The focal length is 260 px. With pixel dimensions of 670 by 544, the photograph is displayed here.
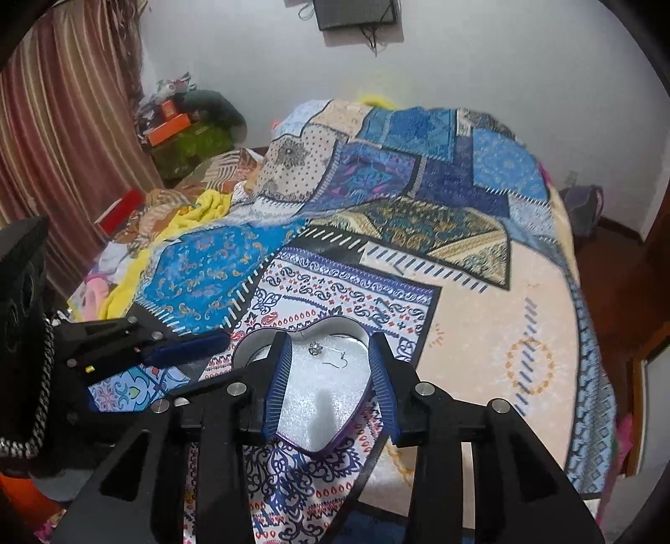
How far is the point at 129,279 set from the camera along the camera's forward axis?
1.531 ft

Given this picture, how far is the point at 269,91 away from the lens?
1.281 m

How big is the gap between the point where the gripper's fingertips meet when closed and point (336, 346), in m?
0.054

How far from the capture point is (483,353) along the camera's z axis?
183 mm

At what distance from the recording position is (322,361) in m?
0.175

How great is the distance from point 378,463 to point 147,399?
0.717 ft

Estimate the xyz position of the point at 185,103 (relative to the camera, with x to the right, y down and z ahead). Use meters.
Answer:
(-0.867, -1.063, 1.149)

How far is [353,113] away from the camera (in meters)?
0.647

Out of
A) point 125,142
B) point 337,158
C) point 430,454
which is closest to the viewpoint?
point 430,454

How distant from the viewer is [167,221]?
0.779 m

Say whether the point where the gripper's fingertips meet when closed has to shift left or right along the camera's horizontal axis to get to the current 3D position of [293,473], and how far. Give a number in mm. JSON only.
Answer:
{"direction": "left", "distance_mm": 23}

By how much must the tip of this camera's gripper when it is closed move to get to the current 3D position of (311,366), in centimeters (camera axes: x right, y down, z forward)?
(-1.1, 2.6, 4.4)

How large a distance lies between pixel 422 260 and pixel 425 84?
128.3 centimetres

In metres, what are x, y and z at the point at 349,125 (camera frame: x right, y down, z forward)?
(0.064, -0.415, 0.621)

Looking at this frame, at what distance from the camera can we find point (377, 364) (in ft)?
0.335

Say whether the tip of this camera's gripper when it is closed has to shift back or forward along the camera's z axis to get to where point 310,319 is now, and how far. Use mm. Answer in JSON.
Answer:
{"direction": "forward", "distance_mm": 94}

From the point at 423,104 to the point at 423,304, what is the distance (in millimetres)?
1339

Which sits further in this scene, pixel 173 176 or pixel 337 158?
pixel 173 176

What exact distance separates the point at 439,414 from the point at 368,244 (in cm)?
21.5

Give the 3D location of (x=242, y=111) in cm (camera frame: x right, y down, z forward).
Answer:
(-57.8, -113.4, 144.8)

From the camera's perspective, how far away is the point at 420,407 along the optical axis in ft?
0.231

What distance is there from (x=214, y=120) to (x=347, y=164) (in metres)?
1.383

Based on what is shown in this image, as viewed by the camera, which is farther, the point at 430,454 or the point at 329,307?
the point at 329,307

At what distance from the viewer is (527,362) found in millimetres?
167

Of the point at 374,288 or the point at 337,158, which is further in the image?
the point at 337,158

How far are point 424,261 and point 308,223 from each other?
147 mm

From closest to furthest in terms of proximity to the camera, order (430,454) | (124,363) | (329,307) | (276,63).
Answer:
(430,454), (124,363), (329,307), (276,63)
